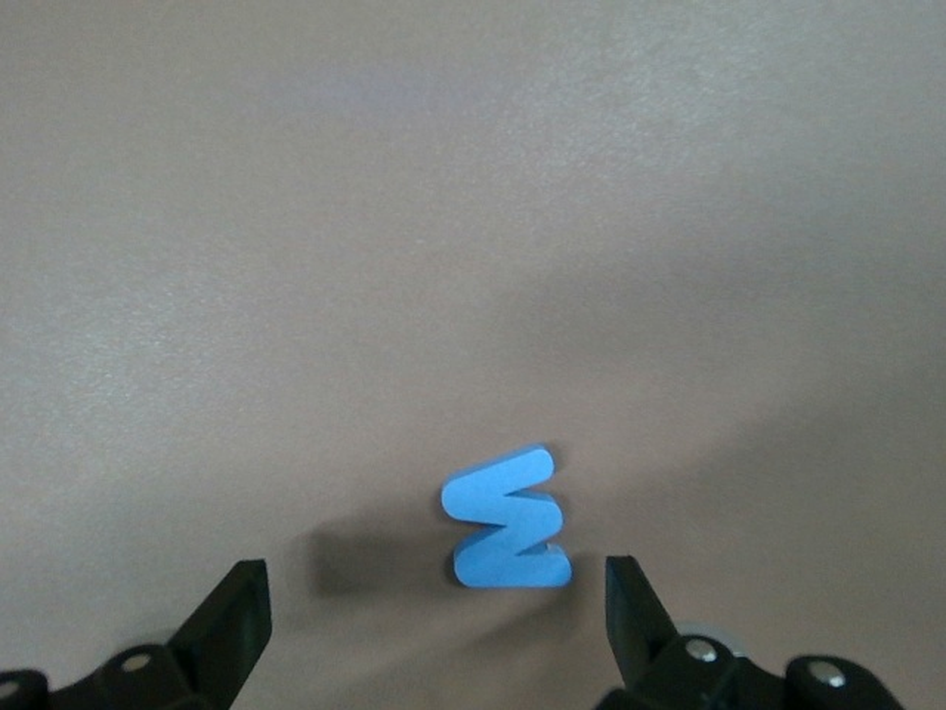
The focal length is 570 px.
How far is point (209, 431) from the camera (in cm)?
15.6
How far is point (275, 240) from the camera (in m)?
0.156
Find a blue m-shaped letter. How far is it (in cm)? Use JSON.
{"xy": [510, 553], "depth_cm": 15.8}
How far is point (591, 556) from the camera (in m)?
0.164
